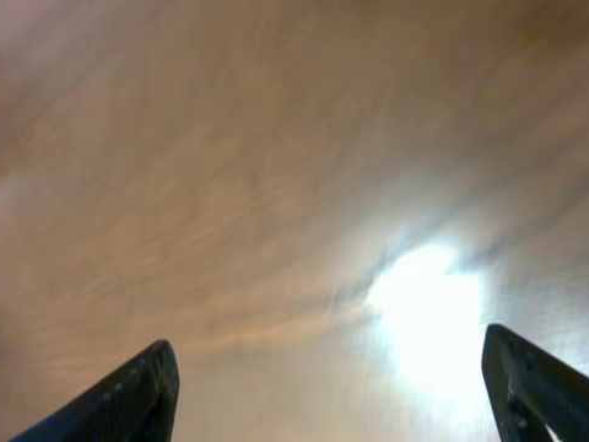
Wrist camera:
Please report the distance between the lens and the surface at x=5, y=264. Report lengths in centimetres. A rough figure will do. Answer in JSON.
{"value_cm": 34}
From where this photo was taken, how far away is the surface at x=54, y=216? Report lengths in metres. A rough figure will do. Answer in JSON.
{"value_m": 0.29}
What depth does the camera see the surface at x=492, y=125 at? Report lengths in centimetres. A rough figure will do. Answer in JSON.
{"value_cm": 16}
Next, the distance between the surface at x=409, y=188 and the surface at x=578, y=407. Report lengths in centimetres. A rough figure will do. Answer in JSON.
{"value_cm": 13}
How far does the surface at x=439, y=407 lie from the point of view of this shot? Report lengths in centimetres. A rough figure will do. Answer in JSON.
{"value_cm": 22}
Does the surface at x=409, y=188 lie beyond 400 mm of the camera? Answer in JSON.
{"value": false}
